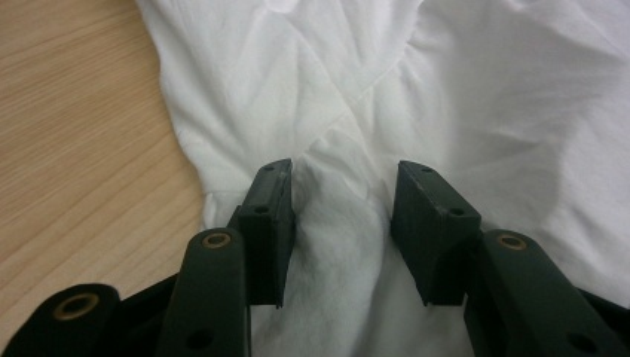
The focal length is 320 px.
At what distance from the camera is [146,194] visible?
118 millimetres

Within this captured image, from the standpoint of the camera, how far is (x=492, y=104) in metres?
0.13

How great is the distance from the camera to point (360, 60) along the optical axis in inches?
5.61

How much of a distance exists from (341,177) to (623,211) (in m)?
0.10

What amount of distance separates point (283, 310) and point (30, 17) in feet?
0.64

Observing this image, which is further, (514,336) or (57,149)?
(57,149)

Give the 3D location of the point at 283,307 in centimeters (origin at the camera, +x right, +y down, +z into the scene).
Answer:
(-0.9, 3.4, 8.5)

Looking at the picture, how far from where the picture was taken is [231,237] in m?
0.07

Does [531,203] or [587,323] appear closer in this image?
[587,323]

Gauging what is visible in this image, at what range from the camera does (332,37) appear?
0.15 m

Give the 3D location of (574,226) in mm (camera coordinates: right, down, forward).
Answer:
(83, 15, 103)

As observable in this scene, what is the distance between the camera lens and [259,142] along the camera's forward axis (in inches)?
4.48

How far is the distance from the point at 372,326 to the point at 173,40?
135 millimetres

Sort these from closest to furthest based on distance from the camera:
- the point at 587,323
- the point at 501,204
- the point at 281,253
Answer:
1. the point at 587,323
2. the point at 281,253
3. the point at 501,204

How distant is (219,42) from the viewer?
13.6 cm

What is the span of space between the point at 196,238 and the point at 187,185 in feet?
0.17

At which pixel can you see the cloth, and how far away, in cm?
(446, 89), 13.9 cm

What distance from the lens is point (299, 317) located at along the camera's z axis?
0.08 meters
